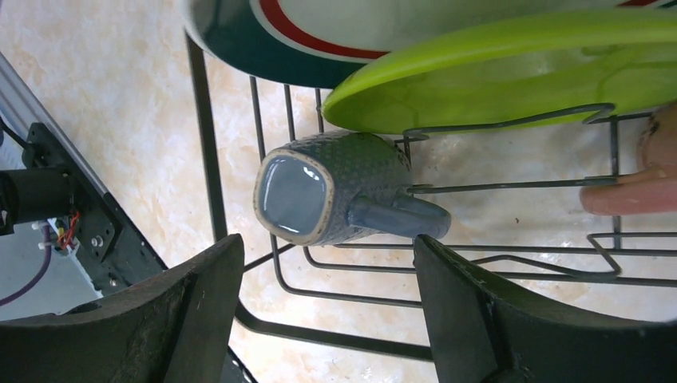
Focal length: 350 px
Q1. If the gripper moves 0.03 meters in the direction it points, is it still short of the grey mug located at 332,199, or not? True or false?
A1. False

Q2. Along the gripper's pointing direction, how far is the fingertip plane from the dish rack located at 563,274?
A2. Roughly 0.8 inches

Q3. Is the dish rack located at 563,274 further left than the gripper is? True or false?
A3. False

